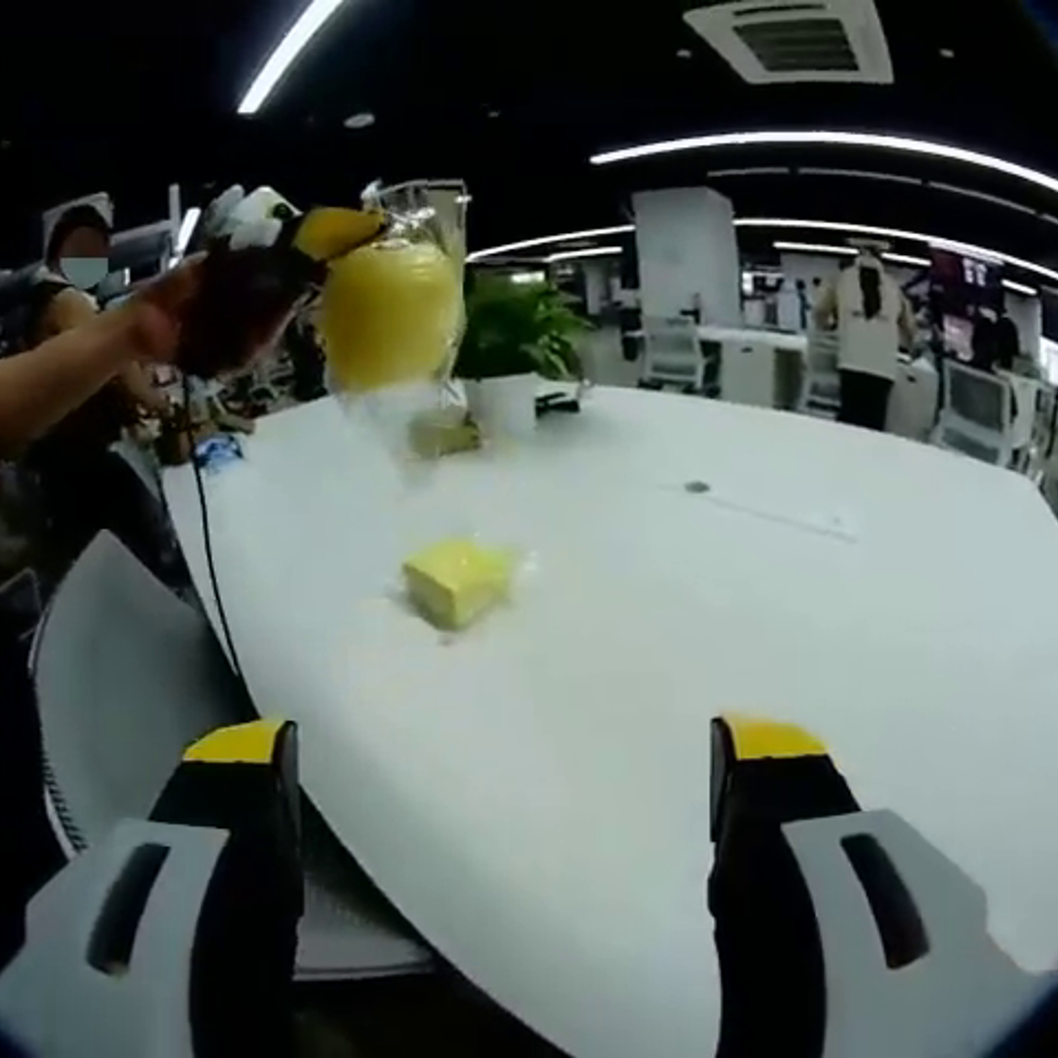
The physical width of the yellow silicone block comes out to 88 millimeters.
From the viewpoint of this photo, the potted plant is 816 millimeters away.
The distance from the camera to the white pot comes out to 870 millimeters.
